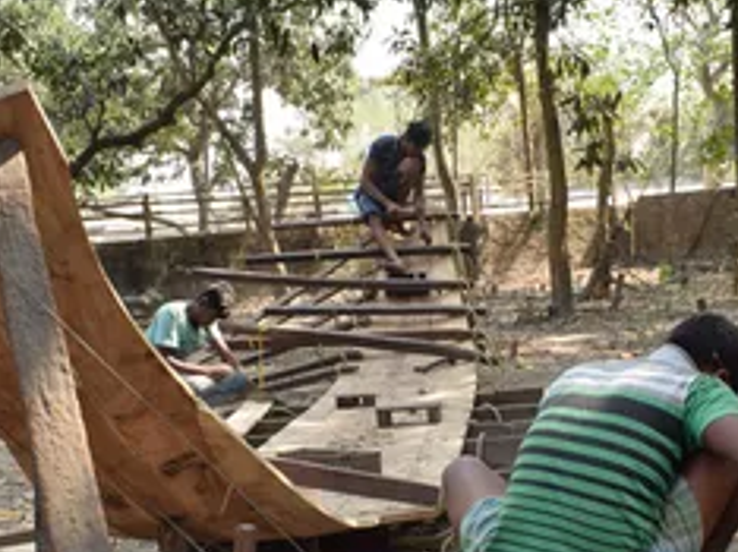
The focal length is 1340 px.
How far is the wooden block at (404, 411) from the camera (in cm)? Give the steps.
Opposite edges: (375, 416), (442, 411)
Real size ≈ 30.3 cm
Size in the image = √((442 - 375)² + (416 - 411)²) = 67 px
Distance = focal length × real size / size in the image = 1340 × 30.3 / 67 = 606.0 cm
